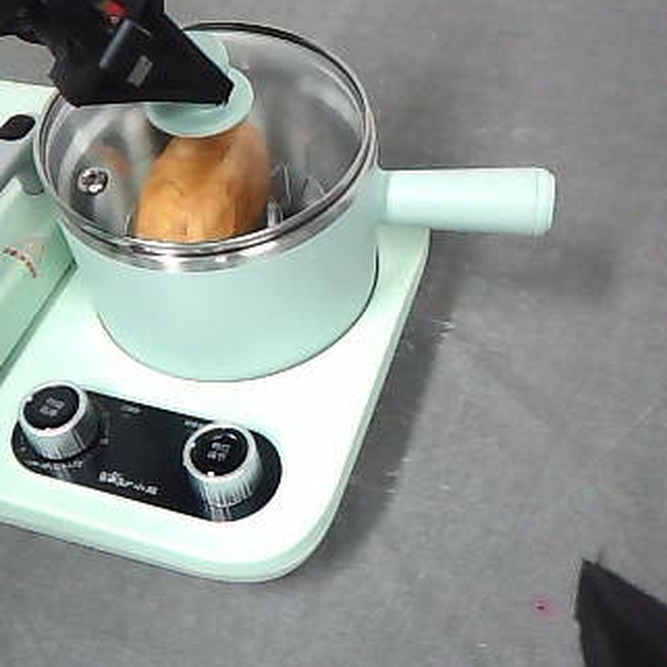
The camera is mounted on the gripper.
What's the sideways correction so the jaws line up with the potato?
3.5 cm to the left
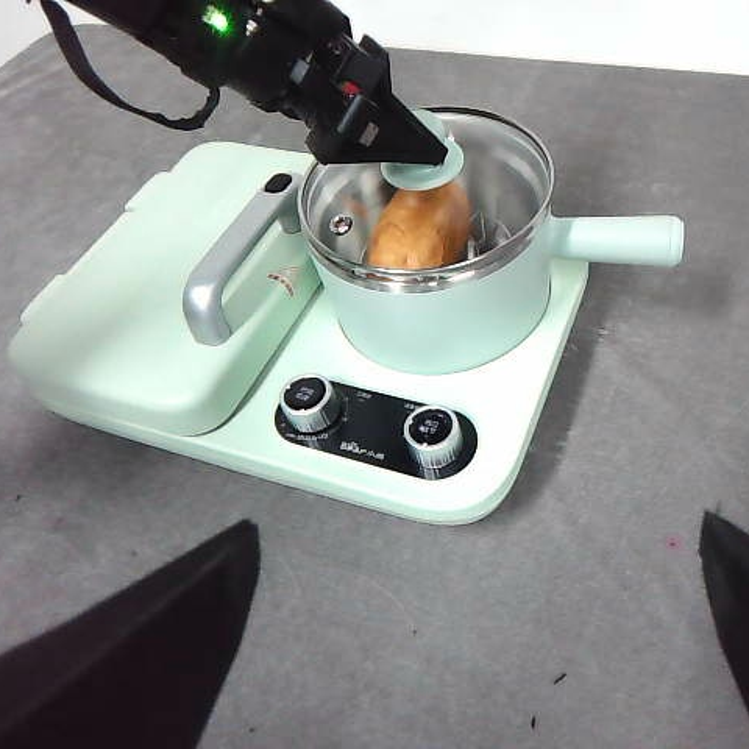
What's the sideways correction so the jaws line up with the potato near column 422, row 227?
3.5 cm to the left
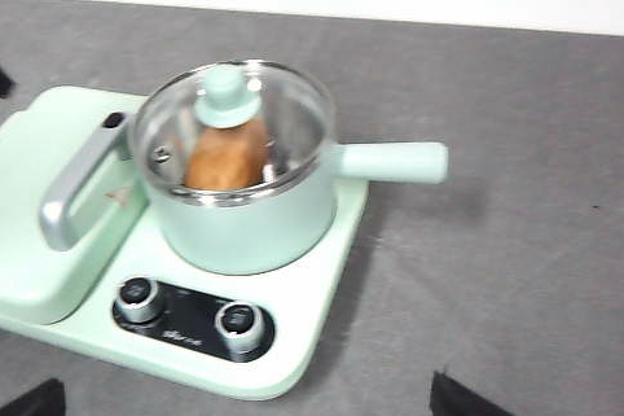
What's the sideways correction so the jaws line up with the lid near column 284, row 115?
3.0 cm to the right
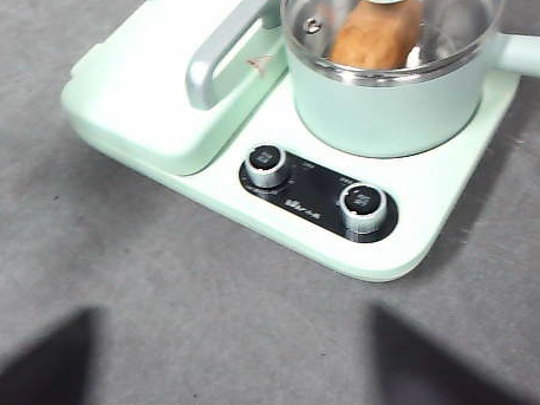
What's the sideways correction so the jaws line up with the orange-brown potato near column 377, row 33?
10.6 cm to the right
